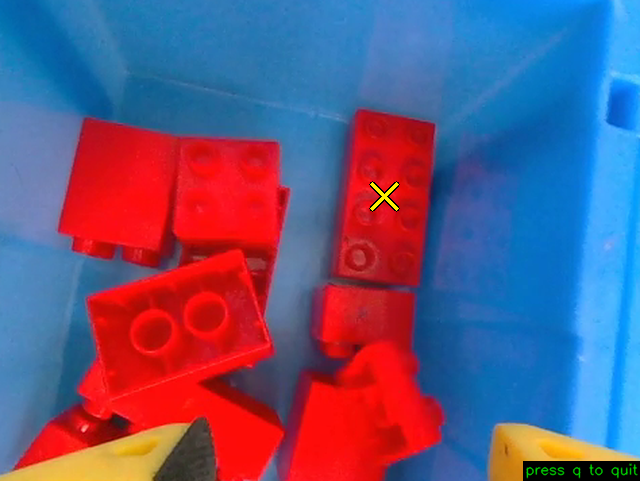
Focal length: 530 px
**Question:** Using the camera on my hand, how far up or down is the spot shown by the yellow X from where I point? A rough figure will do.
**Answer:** 7 millimeters up.

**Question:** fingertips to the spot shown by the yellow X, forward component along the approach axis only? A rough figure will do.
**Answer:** Roughly 116 millimeters.

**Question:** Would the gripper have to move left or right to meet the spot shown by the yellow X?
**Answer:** Right.

